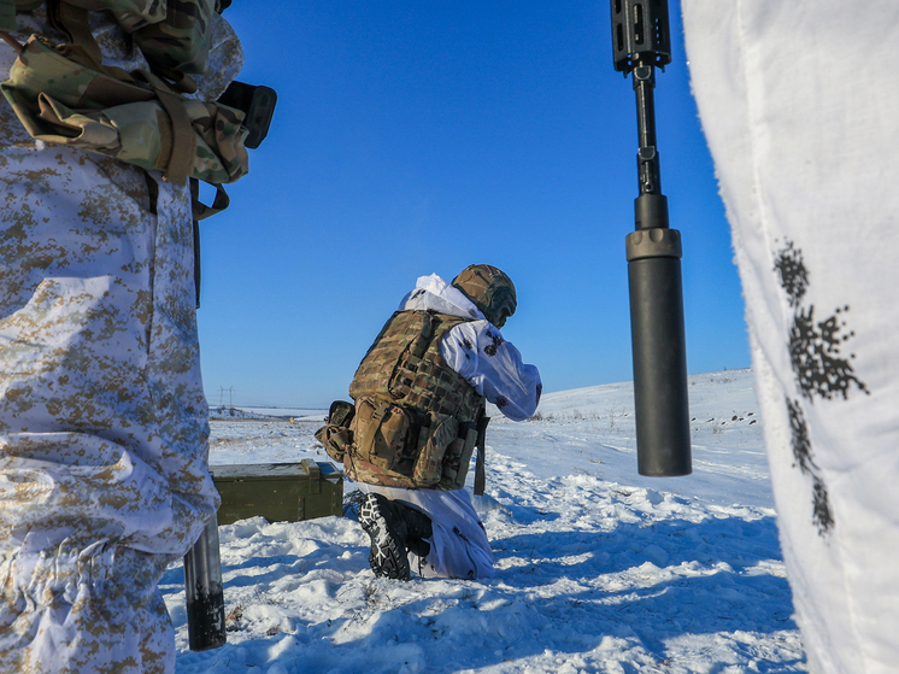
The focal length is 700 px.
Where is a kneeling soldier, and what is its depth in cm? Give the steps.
Position in the image: (430, 421)
Opposite edges: (397, 578), (469, 267)
Span in the image = √((469 − 397)² + (578 − 267)²) = 319 px
Real span ≈ 119.2 cm
Depth = focal length × real span / span in the image = 700 × 119.2 / 319 = 261.6 cm
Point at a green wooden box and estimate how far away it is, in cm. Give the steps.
Position in the image: (278, 491)
Opposite edges: (218, 492), (342, 490)
Span in the image = √((342 − 218)² + (492 − 490)²) = 124 px
Real span ≈ 52.2 cm
Depth = focal length × real span / span in the image = 700 × 52.2 / 124 = 294.7 cm
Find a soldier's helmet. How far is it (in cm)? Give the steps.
Position in the image: (488, 292)
Opposite edges: (463, 269), (511, 314)
Span in the image = √((511 − 463)² + (314 − 269)²) = 66 px
Real span ≈ 27.2 cm
Depth = focal length × real span / span in the image = 700 × 27.2 / 66 = 288.5 cm
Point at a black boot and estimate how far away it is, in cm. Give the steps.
Position in the image: (393, 534)
Opposite edges: (380, 494), (405, 579)
Span in the image = √((405 − 380)² + (579 − 494)²) = 89 px
Real span ≈ 30.1 cm
Depth = focal length × real span / span in the image = 700 × 30.1 / 89 = 236.7 cm
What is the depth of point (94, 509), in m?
1.11
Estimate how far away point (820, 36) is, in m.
0.82
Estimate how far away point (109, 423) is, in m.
1.15
